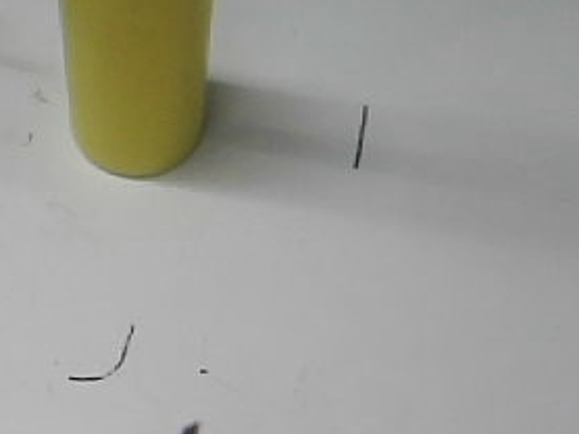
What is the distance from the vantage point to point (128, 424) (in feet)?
1.342

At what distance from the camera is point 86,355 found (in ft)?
1.385

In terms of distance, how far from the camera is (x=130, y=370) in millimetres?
421

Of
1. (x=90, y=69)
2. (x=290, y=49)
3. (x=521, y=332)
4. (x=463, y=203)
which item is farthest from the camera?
(x=290, y=49)

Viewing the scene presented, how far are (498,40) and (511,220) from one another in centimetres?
10.7

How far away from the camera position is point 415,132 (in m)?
0.506

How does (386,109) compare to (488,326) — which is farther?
(386,109)

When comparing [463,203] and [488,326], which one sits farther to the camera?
[463,203]

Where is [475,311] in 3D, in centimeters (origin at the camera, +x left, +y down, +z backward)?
(-7.9, 4.1, -45.6)

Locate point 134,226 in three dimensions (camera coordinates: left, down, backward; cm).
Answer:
(7.0, 0.4, -45.8)

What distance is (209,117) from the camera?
495mm

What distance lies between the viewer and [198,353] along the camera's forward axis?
0.429 m

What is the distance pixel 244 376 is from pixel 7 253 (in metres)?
0.118

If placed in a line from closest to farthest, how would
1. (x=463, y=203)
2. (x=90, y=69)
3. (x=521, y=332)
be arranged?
1. (x=90, y=69)
2. (x=521, y=332)
3. (x=463, y=203)

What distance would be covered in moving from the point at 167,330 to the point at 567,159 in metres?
0.209

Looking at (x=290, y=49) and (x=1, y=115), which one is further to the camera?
(x=290, y=49)

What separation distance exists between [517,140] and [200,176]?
152 millimetres

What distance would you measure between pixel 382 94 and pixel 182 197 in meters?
0.116

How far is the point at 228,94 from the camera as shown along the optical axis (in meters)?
0.504

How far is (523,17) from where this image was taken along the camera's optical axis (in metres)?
0.552

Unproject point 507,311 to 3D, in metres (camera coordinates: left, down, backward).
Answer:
(-0.093, 0.041, -0.458)

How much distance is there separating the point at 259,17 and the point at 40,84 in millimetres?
118

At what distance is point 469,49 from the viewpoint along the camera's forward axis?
538 mm
